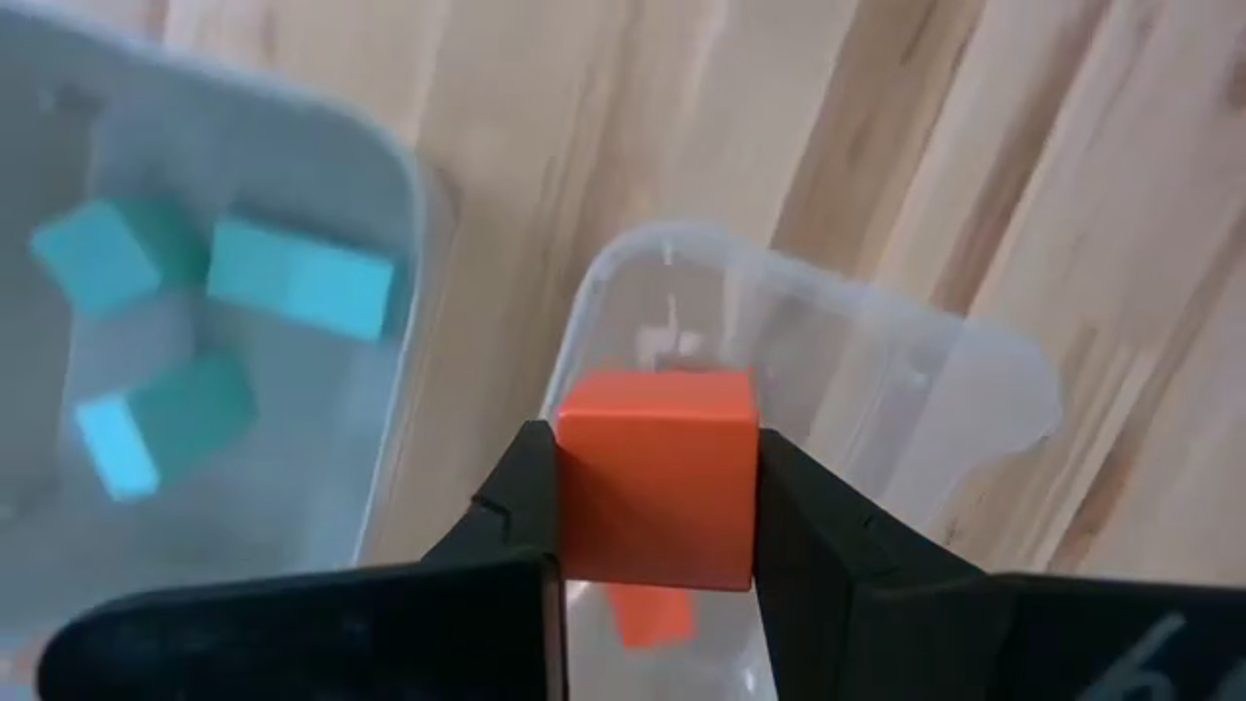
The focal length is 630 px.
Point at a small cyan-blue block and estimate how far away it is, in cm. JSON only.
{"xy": [119, 252], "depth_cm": 19.6}
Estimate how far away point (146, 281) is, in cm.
19.9
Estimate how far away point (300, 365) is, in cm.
23.9
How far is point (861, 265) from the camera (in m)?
0.246
